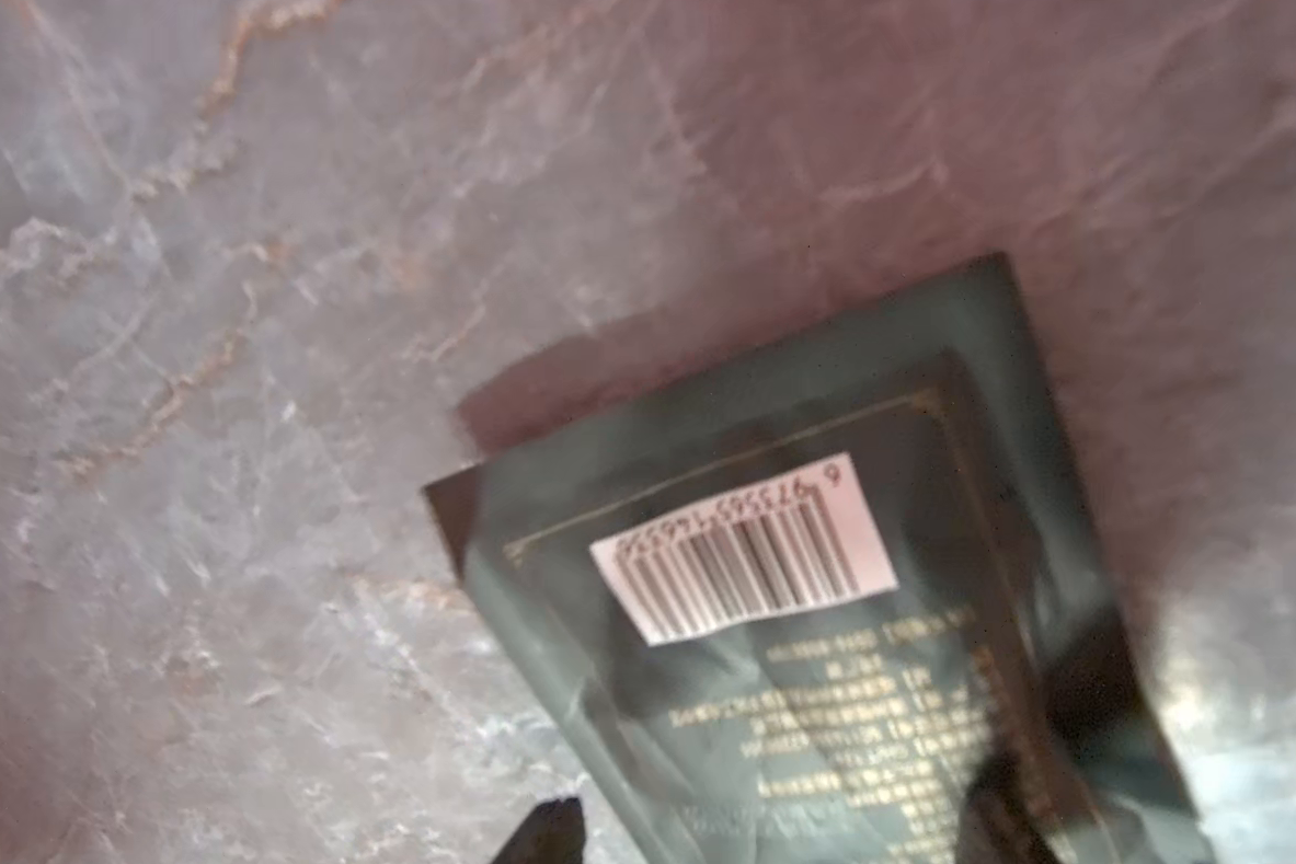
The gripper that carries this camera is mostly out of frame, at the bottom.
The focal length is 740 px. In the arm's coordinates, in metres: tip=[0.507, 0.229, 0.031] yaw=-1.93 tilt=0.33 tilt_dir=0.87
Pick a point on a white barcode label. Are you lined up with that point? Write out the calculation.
White barcode label: at (769, 551)
Going straight down, the gripper lands at: (790, 777)
Offset right in the picture ~ -0.003 m
Offset up in the picture ~ 0.035 m
Picture right, in the arm's axes = (cos(yaw), sin(yaw)) = (cos(-1.93), sin(-1.93)) = (-0.352, -0.936)
Picture up, in the arm's axes = (-sin(yaw), cos(yaw)) = (0.936, -0.352)
Move = offset right * picture right + offset up * picture up = -0.003 * (-0.352, -0.936) + 0.035 * (0.936, -0.352) = (0.034, -0.010) m
New position = tip + move = (0.507, 0.229) + (0.034, -0.010) = (0.541, 0.219) m
Length of the move = sqrt(0.034**2 + (-0.010)**2) = 0.035 m
Lined up (within 0.02 m)? 0.035 >= 0.02, so no
